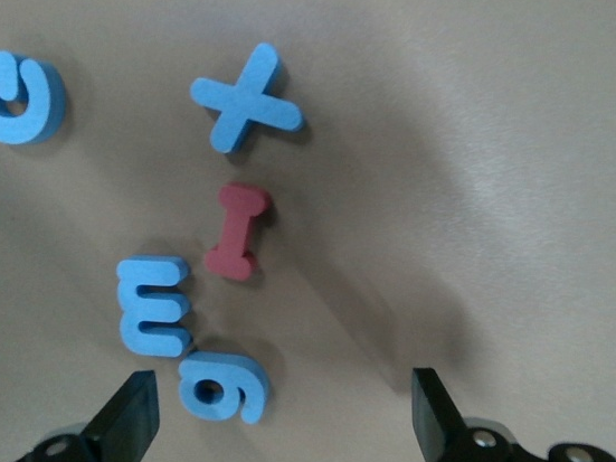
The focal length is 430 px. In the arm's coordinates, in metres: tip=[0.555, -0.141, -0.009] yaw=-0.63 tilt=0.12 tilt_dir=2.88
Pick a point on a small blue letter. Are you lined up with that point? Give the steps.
Small blue letter: pixel (2, 76)
Going straight down, the gripper lands at: (286, 376)
Gap right in the image ≈ -0.097 m
Gap up in the image ≈ 0.110 m
Image right, in the arm's axes = (cos(yaw), sin(yaw)) = (cos(-0.63), sin(-0.63)) = (0.808, -0.589)
Image up, in the arm's axes = (-sin(yaw), cos(yaw)) = (0.589, 0.808)
Move = gap right · image right + gap up · image up = -0.097 · (0.808, -0.589) + 0.110 · (0.589, 0.808) = (-0.014, 0.146) m
Goal = tip + move = (0.555, -0.141) + (-0.014, 0.146) = (0.541, 0.005) m
Length of the move = √((-0.014)² + 0.146²) = 0.147 m
Lined up (within 0.02 m)? 0.147 ≥ 0.02, so no
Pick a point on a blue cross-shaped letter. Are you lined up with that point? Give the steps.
Blue cross-shaped letter: pixel (243, 104)
Going straight down, the gripper lands at: (286, 376)
Gap right in the image ≈ -0.012 m
Gap up in the image ≈ 0.099 m
Image right, in the arm's axes = (cos(yaw), sin(yaw)) = (cos(-0.63), sin(-0.63)) = (0.808, -0.589)
Image up, in the arm's axes = (-sin(yaw), cos(yaw)) = (0.589, 0.808)
Move = gap right · image right + gap up · image up = -0.012 · (0.808, -0.589) + 0.099 · (0.589, 0.808) = (0.049, 0.087) m
Goal = tip + move = (0.555, -0.141) + (0.049, 0.087) = (0.604, -0.054) m
Length of the move = √(0.049² + 0.087²) = 0.100 m
Lined up (within 0.02 m)? 0.100 ≥ 0.02, so no
